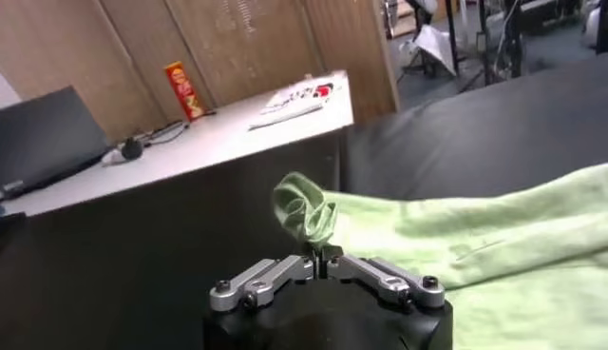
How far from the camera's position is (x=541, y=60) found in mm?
2555

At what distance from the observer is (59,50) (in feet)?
4.525

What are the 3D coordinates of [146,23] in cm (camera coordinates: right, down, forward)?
(-66.4, -64.2, 130.4)

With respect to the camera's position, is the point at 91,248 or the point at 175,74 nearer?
the point at 91,248

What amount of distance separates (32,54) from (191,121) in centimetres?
85.2

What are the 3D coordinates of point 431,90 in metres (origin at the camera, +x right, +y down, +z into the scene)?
(1.146, -0.764, 2.796)

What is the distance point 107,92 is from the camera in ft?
4.912

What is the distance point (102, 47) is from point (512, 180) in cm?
171.4

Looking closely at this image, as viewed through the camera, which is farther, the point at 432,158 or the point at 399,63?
the point at 399,63

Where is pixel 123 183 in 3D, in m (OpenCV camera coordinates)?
(-0.462, 0.018, 0.795)

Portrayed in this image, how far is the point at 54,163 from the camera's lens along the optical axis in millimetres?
1030

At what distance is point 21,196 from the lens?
1.056m

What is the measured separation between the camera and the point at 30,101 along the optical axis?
948mm

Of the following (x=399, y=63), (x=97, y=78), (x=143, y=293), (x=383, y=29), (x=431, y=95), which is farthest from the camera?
(x=399, y=63)

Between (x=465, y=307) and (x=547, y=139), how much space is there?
24.2 cm

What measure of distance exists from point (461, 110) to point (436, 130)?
6.6cm

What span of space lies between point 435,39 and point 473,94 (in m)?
2.901

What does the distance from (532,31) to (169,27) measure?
366.9 centimetres

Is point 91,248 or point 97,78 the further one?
point 97,78

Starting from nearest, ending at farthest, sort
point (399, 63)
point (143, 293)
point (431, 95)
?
point (143, 293)
point (431, 95)
point (399, 63)

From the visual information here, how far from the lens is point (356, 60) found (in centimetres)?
106.2

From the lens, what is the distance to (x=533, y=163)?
0.328m

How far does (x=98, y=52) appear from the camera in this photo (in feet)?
4.718
